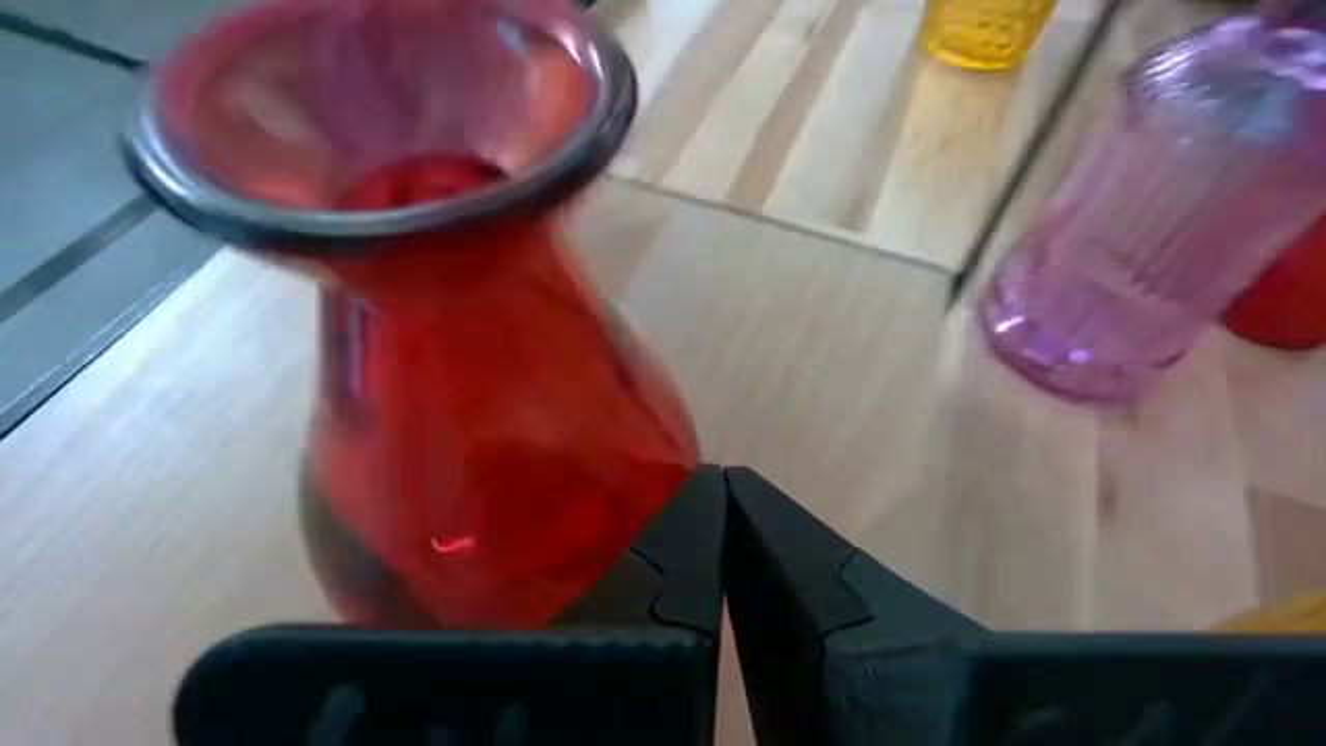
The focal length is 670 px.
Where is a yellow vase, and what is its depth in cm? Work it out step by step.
Location: (991, 44)
Opposite edges: (923, 35), (1036, 35)
Size in the image = 1036 − 923 = 113 px
Real size ≈ 5.5 cm
Depth = focal length × real size / size in the image = 670 × 5.5 / 113 = 32.6 cm
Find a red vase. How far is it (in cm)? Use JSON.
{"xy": [1277, 311], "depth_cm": 23.5}
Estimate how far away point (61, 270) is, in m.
1.367
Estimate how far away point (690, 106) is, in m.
0.320
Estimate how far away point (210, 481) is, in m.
0.144
